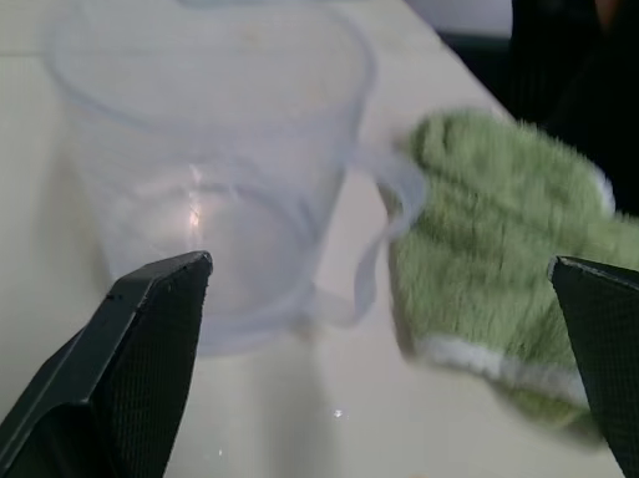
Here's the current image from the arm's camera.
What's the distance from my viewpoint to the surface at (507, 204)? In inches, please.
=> Approx. 9.0 in
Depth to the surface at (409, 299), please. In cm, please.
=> Approx. 21.7 cm
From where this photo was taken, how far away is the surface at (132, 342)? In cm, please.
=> Approx. 6.4 cm
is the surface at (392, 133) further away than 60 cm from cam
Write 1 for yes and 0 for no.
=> 0
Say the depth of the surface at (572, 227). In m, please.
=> Approx. 0.226 m
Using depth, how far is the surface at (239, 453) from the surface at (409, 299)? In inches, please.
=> Approx. 3.8 in
